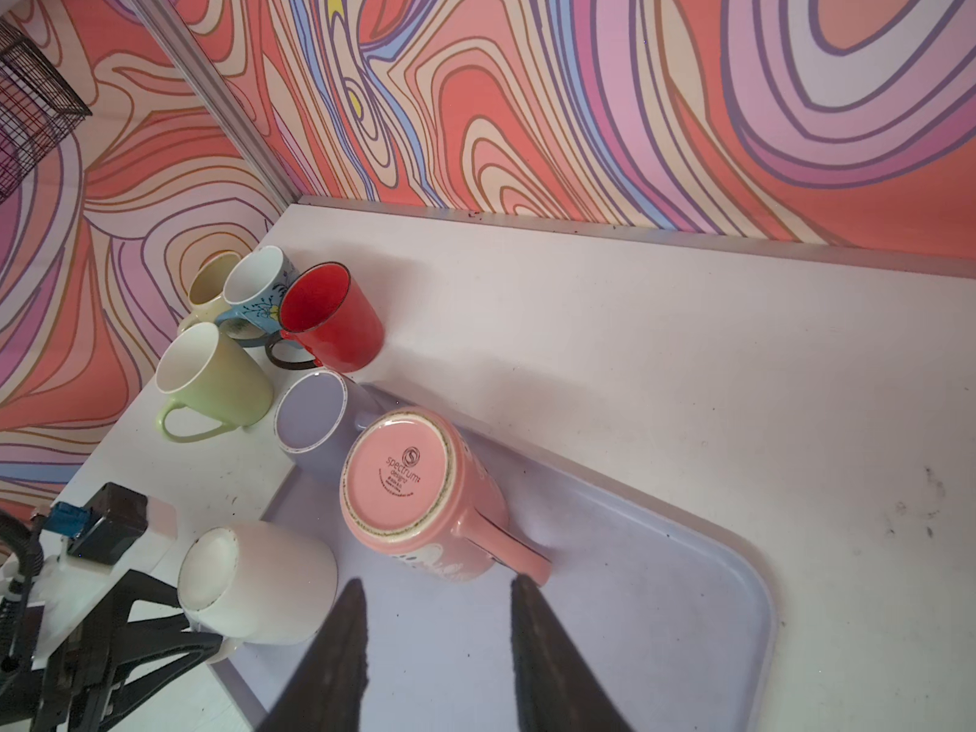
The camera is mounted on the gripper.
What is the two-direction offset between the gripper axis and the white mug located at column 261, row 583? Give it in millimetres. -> 121 left and 180 down
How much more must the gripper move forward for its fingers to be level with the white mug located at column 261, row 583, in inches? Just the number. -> 5.5
